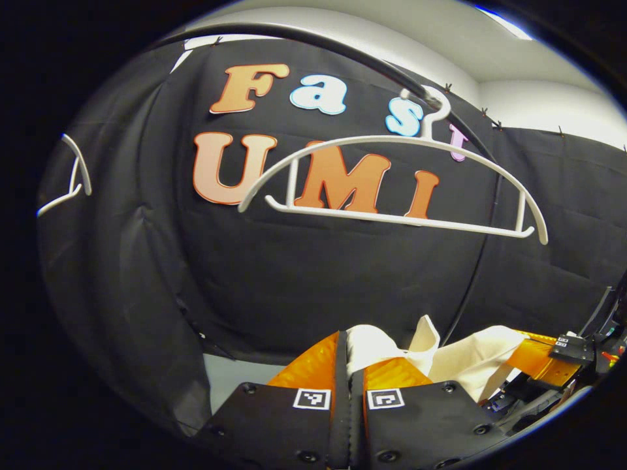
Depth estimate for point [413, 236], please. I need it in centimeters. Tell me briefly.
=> About 86.7 cm.
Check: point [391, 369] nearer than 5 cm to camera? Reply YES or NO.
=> NO
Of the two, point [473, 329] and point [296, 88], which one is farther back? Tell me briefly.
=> Point [473, 329], I'd say.
